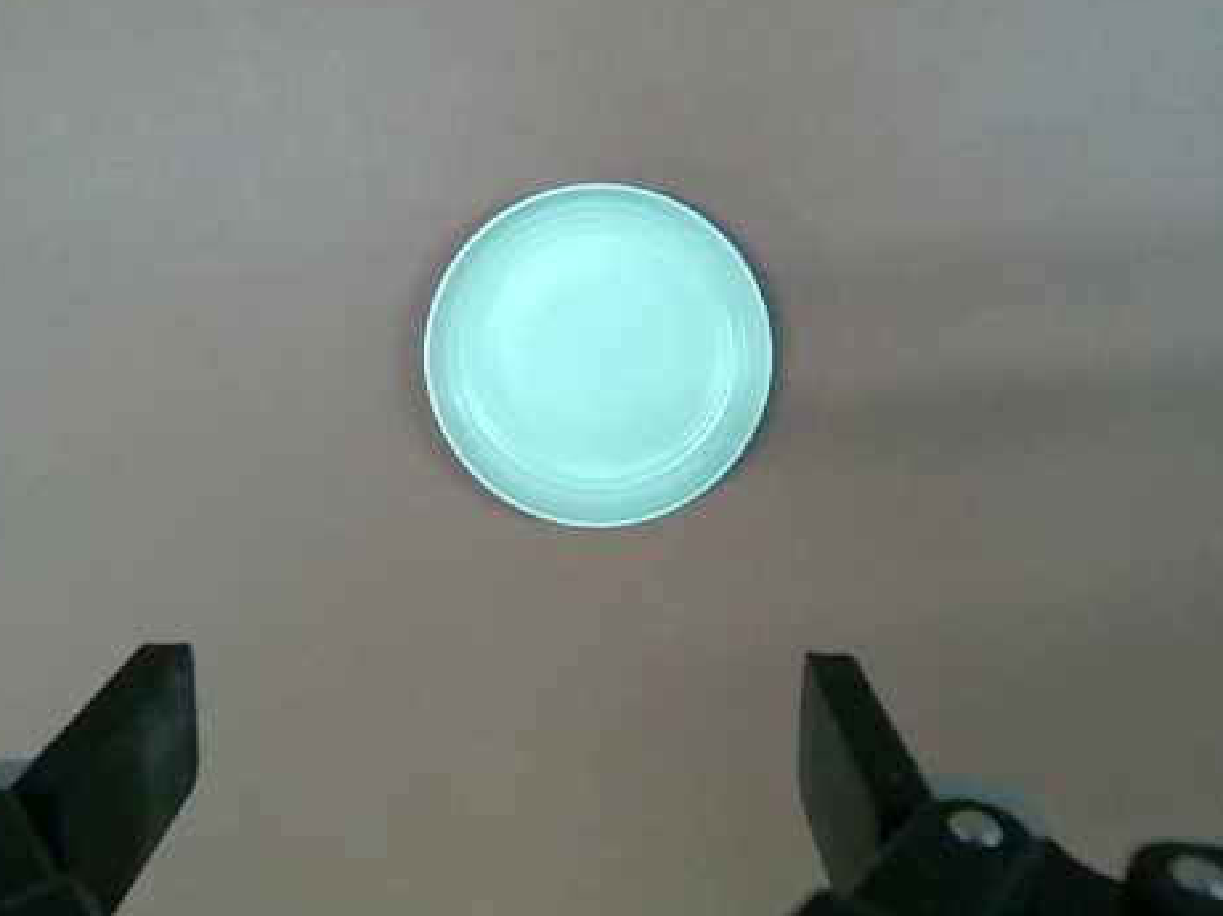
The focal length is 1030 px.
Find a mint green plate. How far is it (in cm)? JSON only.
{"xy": [600, 359], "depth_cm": 61.2}
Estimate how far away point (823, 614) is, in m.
0.633
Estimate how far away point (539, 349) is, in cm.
61.3
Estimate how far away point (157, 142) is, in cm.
60.6
